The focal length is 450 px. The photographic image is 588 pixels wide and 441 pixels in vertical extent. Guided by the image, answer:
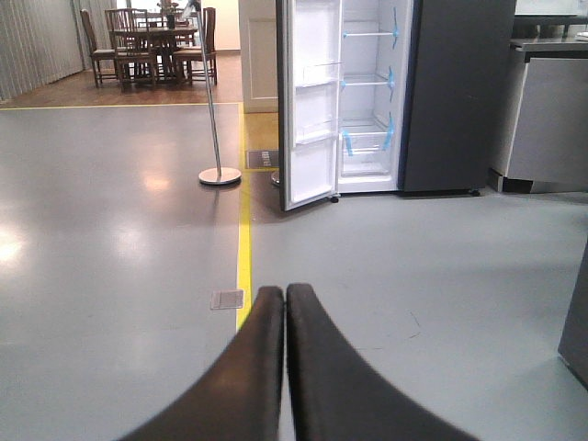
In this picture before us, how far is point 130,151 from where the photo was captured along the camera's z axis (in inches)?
136.99

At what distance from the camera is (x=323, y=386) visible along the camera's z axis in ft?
0.236

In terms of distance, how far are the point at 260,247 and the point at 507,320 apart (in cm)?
99.6

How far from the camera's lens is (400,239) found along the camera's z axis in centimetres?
204.6

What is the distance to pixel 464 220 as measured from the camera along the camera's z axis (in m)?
2.218

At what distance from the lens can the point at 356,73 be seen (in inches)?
107.41

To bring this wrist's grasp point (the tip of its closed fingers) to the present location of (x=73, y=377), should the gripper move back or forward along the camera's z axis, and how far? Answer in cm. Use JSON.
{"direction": "forward", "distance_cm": 120.6}

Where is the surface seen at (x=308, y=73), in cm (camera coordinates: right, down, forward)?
(11.3, -58.2, 206.1)

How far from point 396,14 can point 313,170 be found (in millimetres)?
906

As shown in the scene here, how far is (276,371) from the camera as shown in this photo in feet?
0.257

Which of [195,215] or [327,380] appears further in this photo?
[195,215]

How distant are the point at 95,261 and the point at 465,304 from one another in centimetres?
147.9

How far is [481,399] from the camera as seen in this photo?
1.218m

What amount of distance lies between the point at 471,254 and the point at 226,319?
42.06 inches

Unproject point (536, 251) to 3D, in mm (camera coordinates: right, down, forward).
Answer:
(1067, 210, 1934)

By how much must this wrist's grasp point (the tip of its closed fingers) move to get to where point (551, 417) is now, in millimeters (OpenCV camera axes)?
(679, 518, 1035)

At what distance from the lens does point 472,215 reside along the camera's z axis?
89.49 inches

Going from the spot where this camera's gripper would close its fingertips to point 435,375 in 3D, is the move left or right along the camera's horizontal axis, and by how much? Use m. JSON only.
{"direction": "right", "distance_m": 0.433}

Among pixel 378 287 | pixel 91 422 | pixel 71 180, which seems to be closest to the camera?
pixel 91 422

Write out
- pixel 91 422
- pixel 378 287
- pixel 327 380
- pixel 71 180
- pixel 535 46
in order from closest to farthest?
pixel 327 380 → pixel 91 422 → pixel 378 287 → pixel 535 46 → pixel 71 180

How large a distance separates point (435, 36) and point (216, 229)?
4.570ft

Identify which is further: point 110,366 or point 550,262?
point 550,262

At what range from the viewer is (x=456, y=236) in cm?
206.4

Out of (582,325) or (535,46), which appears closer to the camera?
(582,325)

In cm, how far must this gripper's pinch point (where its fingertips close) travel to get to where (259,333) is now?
3.1

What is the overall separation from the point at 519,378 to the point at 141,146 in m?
3.051

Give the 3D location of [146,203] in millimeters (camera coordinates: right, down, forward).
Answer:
(-757, 11, 2520)
